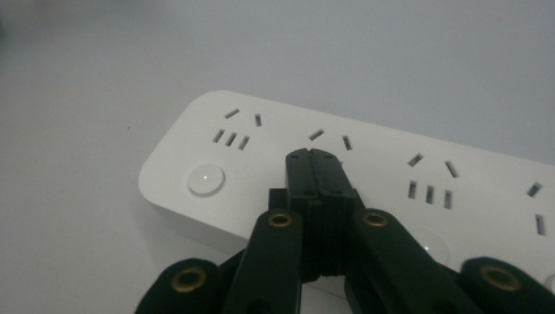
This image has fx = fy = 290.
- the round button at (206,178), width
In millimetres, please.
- 15 mm or so.
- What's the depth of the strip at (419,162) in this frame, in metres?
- Maybe 0.119 m.
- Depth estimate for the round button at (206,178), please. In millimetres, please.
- Estimated at 118 mm.
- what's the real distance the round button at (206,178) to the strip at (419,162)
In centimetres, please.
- I'd say 9.0 cm.
